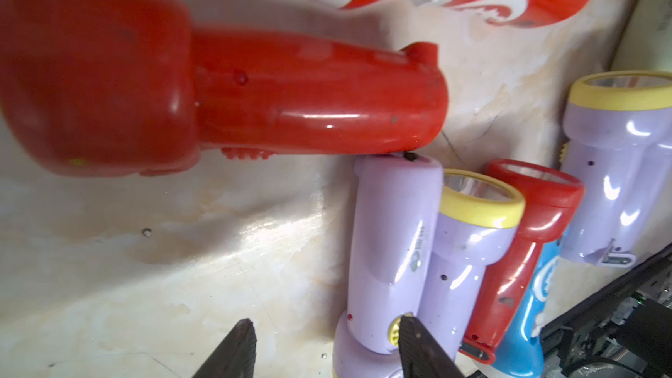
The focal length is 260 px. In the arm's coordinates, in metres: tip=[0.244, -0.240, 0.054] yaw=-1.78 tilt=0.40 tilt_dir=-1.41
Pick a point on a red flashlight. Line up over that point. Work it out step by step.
Red flashlight: at (232, 100)
Spot straight below the gripper: (294, 266)
Error right in the image ≈ -0.024 m
Error up in the image ≈ 0.078 m
Image right, in the arm's axes = (cos(yaw), sin(yaw)) = (cos(-1.78), sin(-1.78)) = (-0.208, -0.978)
Image up, in the arm's axes = (-sin(yaw), cos(yaw)) = (0.978, -0.208)
Move = error right * image right + error up * image up = -0.024 * (-0.208, -0.978) + 0.078 * (0.978, -0.208) = (0.081, 0.007) m
New position = tip + move = (0.244, -0.240) + (0.081, 0.007) = (0.325, -0.233) m
Length of the move = sqrt(0.081^2 + 0.007^2) = 0.081 m
Lined up before the move (within 0.02 m)? 0.081 >= 0.02, so no
